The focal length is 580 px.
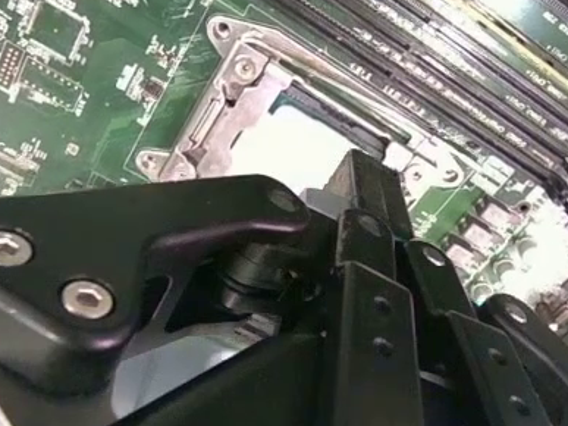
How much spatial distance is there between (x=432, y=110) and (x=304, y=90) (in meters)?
0.045

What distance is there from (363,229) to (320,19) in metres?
0.093

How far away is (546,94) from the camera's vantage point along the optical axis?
0.626 feet

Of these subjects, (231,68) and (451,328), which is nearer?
(451,328)

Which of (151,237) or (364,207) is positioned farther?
(364,207)

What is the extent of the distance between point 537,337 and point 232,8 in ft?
0.450

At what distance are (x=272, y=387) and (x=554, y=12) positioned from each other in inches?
6.32

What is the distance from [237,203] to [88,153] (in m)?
0.134

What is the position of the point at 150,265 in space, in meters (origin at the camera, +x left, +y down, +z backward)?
(0.020, 0.008, -0.087)

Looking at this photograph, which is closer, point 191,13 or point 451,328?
point 451,328

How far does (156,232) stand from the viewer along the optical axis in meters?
0.089

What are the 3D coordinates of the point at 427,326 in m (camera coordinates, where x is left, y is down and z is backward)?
(-0.026, 0.020, -0.103)

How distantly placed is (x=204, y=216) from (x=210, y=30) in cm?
11.2

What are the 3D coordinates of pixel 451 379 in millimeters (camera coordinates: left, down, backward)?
(-27, 27, -91)

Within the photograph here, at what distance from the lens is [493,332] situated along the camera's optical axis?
0.320 feet

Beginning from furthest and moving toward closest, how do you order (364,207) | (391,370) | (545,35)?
(545,35) → (364,207) → (391,370)

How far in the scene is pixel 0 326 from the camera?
0.069m

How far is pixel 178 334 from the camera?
0.105 meters

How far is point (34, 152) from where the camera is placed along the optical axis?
8.74 inches

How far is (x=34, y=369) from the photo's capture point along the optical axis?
7.0 cm

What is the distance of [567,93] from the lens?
19.1 cm

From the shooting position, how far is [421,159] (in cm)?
20.5

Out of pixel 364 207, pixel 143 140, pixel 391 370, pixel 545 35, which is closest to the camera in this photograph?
pixel 391 370
